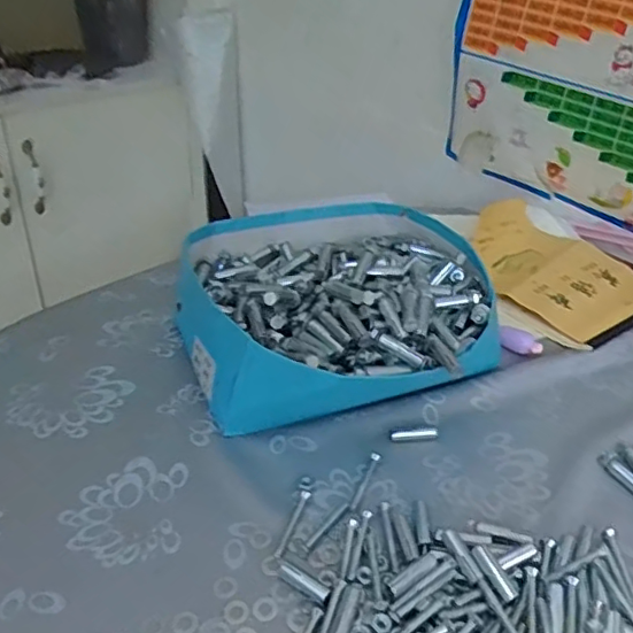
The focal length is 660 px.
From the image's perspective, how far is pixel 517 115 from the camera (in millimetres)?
884

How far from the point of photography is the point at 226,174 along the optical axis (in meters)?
1.480

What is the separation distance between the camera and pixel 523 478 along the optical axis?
0.534 meters

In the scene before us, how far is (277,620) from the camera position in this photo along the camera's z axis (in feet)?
1.401

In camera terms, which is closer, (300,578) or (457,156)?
(300,578)

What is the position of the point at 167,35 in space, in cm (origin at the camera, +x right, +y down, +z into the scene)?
(-30.8, -58.1, 137.8)

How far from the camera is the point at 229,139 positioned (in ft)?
4.757

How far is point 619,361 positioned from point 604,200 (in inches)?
10.71

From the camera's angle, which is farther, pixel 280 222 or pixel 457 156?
pixel 457 156

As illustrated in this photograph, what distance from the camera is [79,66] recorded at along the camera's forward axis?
1.292 meters

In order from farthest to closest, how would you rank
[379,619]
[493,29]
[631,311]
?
1. [493,29]
2. [631,311]
3. [379,619]

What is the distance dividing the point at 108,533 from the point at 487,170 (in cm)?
73.8

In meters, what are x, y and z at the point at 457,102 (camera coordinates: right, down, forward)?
(0.206, -0.311, 0.966)

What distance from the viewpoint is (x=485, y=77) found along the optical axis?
2.968 feet

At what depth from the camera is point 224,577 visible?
1.477 feet

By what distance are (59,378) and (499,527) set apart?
0.402 m

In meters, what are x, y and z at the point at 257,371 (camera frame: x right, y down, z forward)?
(-0.046, 0.044, 0.527)

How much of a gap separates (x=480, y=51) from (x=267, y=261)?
434 mm

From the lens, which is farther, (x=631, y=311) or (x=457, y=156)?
(x=457, y=156)

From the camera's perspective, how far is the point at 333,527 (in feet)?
1.583

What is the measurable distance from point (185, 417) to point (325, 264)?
19.6 centimetres

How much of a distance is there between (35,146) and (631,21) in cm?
96.8

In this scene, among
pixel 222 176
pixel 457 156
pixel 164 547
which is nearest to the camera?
pixel 164 547
